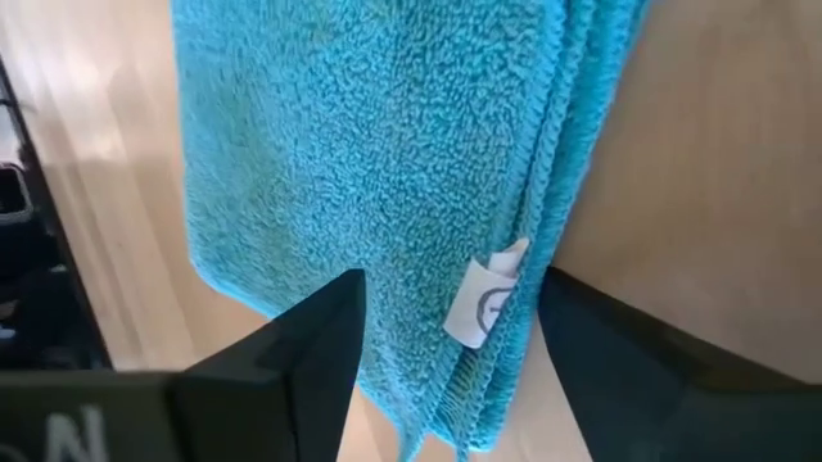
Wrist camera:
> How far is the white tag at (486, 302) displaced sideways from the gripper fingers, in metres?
right by 0.007 m
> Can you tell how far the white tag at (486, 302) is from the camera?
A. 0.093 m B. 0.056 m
A
